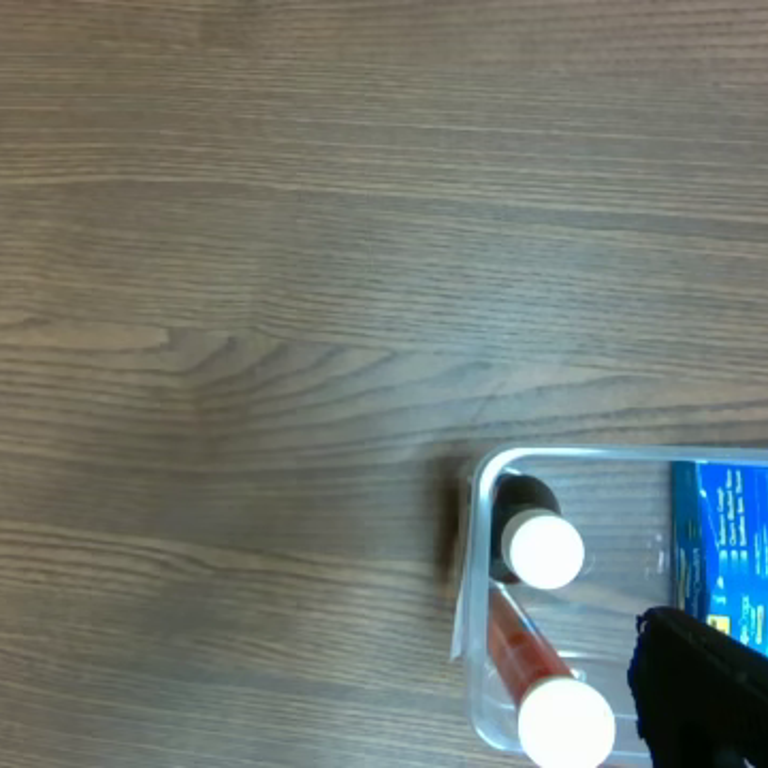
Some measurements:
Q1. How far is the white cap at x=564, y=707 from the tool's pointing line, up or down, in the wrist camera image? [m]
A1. down: 0.142

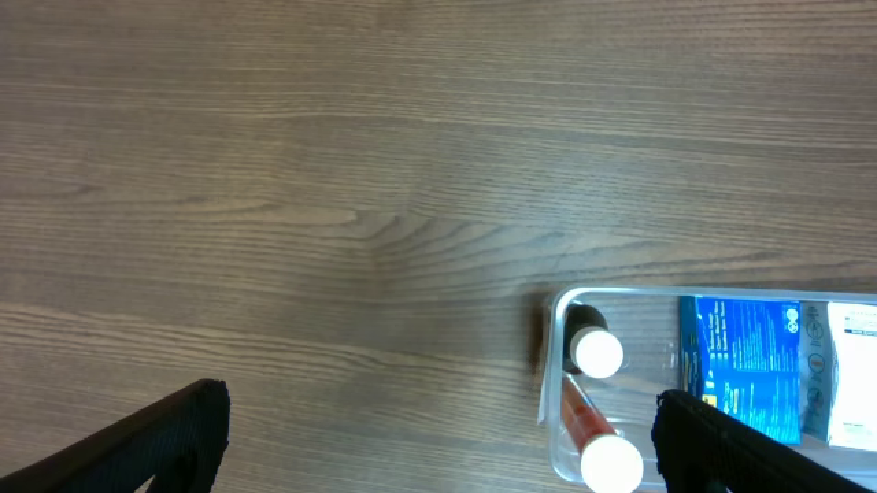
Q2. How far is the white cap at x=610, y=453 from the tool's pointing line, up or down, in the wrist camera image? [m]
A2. down: 0.142

